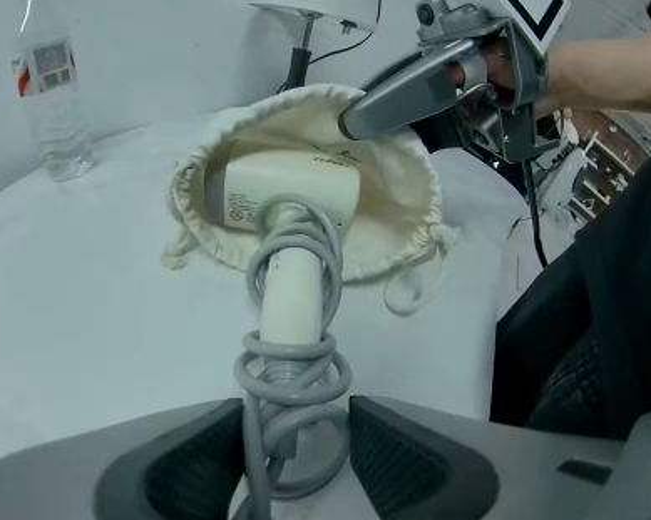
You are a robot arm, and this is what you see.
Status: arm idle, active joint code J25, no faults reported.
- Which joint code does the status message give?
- The active joint code is J25.
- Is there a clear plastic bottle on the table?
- Yes, a clear plastic bottle stands on the left side of the table.
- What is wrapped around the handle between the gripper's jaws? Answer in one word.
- Cord
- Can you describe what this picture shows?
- A gripper is at a cream hair dryer with a gray cord coiled around its handle, partly inside an open cream drawstring bag on a white table, while another hand-held gripper reaches toward the bag.
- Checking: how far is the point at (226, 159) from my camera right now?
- about 162 millimeters
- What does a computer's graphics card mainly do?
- It renders images for display.
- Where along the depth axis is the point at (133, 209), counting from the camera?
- about 199 millimeters
